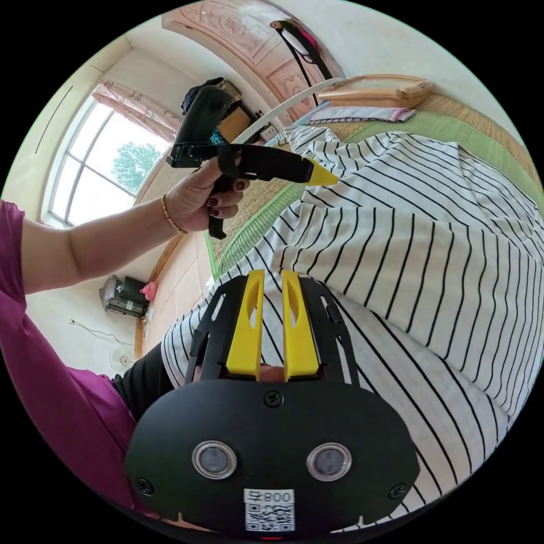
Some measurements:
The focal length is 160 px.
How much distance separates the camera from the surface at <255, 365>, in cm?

Around 6.0 centimetres.

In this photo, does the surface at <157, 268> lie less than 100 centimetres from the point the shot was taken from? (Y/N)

N.

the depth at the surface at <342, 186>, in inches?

Around 9.3 inches.

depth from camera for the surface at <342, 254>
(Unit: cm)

Around 20.2 centimetres.

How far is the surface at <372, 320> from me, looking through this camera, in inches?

Around 6.3 inches.

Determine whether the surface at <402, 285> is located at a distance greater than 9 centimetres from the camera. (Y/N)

Y.

